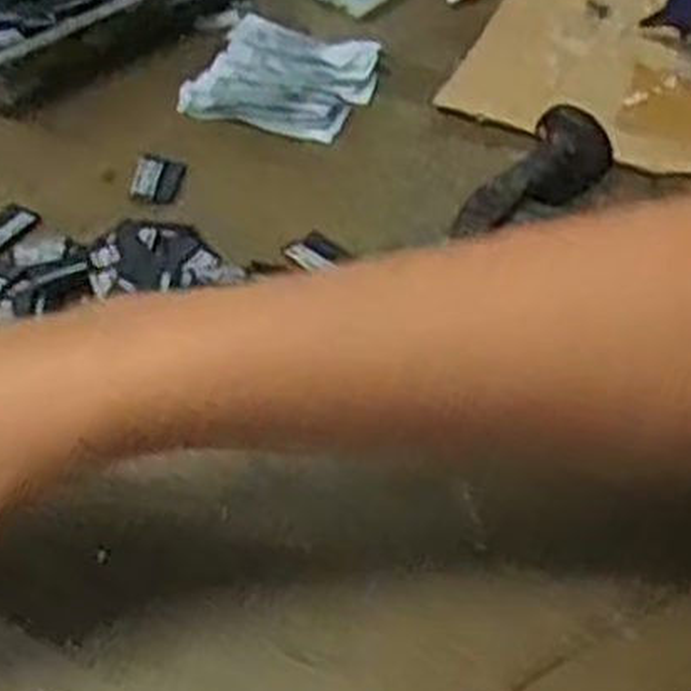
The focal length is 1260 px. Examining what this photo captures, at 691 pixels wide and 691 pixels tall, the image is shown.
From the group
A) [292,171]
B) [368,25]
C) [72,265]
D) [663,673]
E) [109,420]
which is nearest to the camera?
[109,420]

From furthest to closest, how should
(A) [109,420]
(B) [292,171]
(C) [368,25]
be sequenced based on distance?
(C) [368,25], (B) [292,171], (A) [109,420]

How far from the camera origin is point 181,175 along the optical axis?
0.523 meters

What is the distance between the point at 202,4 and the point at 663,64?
0.675 ft

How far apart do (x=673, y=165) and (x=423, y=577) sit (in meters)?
0.211

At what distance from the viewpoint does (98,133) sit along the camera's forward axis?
0.549 metres

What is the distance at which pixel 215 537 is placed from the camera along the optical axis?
404 mm

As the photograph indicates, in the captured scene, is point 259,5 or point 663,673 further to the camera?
point 259,5

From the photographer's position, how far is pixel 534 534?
395 millimetres

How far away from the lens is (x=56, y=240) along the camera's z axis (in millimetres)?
498

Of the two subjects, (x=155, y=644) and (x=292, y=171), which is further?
(x=292, y=171)

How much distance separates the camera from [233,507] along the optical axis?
409 mm

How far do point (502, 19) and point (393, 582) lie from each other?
0.969 ft

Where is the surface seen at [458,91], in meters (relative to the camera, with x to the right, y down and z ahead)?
(0.048, -0.108, 0.546)

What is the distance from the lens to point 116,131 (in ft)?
1.801

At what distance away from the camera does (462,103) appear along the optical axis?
21.33 inches

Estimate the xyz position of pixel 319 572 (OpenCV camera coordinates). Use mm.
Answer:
(-8, 72, 395)

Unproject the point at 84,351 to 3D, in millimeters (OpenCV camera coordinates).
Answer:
(-65, 2, 316)

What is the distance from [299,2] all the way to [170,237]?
16.5cm

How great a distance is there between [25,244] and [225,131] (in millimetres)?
99

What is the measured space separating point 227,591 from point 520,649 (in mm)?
93

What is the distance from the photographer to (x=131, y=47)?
1.853 feet

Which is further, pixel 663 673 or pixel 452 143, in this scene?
pixel 452 143
